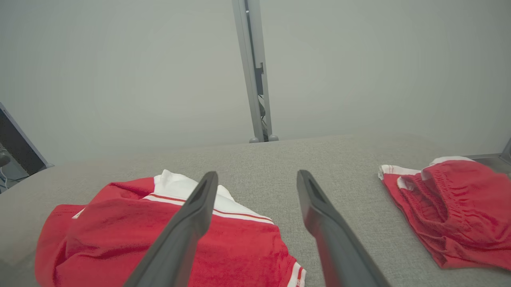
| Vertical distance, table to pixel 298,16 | 0.258 m. |
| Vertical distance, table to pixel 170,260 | 0.150 m. |
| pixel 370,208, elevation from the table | 0.000 m. |
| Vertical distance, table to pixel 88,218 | 0.073 m. |
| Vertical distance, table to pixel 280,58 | 0.155 m. |
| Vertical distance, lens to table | 0.202 m. |
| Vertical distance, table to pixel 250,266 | 0.025 m. |
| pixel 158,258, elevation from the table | 0.152 m. |
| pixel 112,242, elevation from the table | 0.057 m. |
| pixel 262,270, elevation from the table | 0.019 m. |
